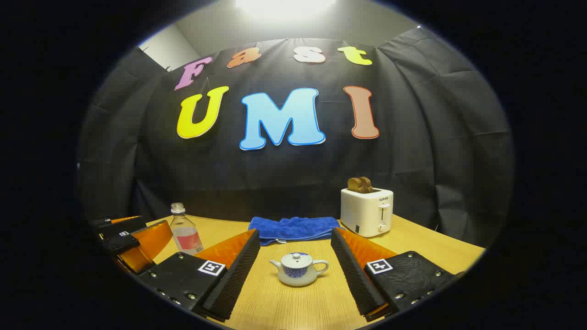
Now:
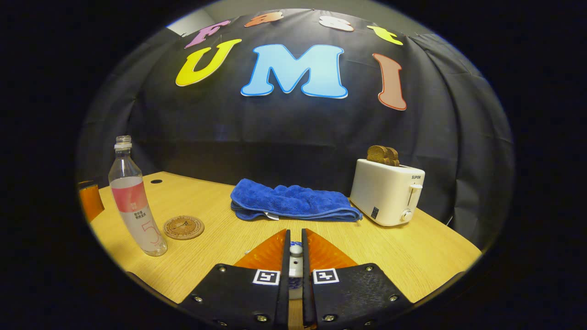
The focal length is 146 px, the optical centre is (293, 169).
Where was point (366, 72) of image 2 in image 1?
[339, 110]
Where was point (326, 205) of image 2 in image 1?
[319, 228]
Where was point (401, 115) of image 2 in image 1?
[375, 141]
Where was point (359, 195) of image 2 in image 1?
[345, 217]
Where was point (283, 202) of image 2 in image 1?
[287, 231]
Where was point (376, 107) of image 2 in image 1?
[352, 140]
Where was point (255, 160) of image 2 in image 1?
[260, 200]
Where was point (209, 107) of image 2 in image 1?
[214, 158]
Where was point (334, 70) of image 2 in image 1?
[312, 117]
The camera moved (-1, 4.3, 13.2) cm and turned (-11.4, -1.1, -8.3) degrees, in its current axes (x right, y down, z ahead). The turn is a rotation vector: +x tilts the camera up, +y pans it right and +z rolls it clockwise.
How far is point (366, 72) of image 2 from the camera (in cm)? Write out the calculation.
Same point in image 1: (339, 110)
Lens distortion: too large to triangulate
Depth ≈ 39.5 cm
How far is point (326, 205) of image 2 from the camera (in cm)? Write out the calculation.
Same point in image 1: (319, 228)
Lens distortion: too large to triangulate
Depth ≈ 31.7 cm
